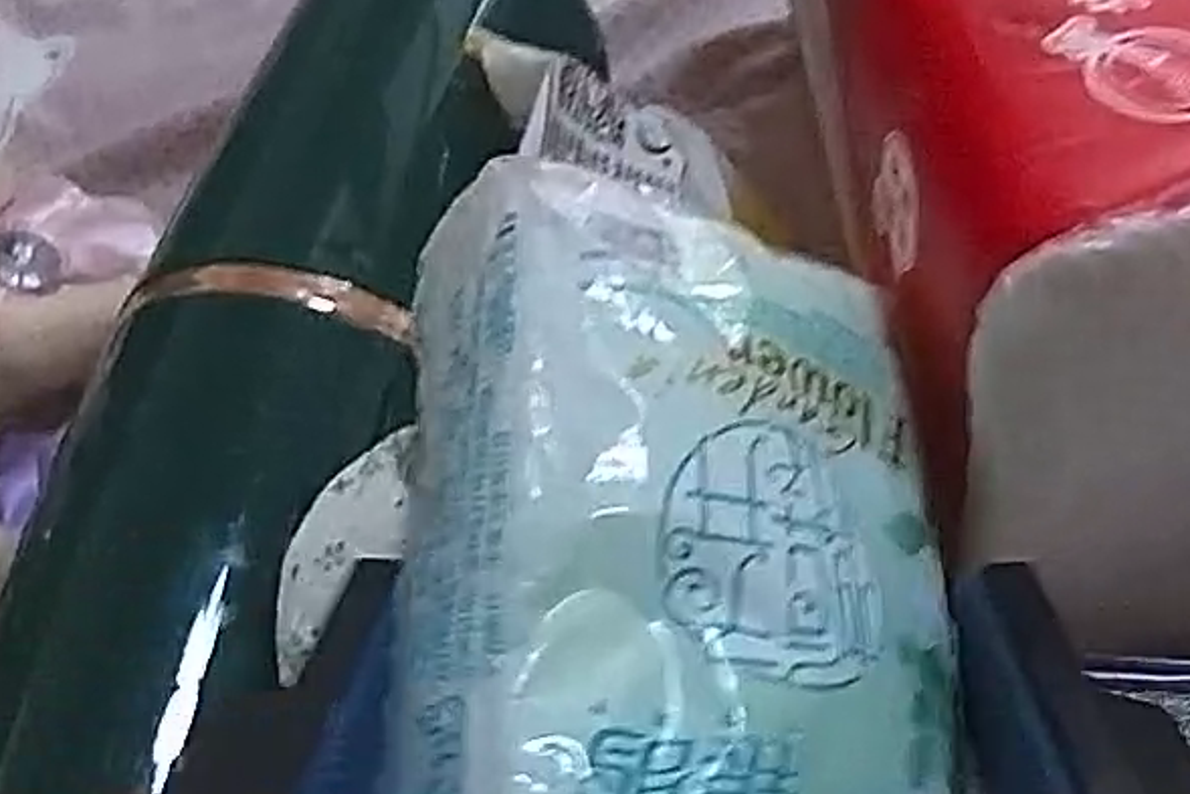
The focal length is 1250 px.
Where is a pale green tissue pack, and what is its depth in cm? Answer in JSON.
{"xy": [675, 700], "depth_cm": 9.6}
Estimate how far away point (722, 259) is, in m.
0.12
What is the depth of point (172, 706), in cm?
12.5
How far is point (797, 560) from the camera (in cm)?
10.7
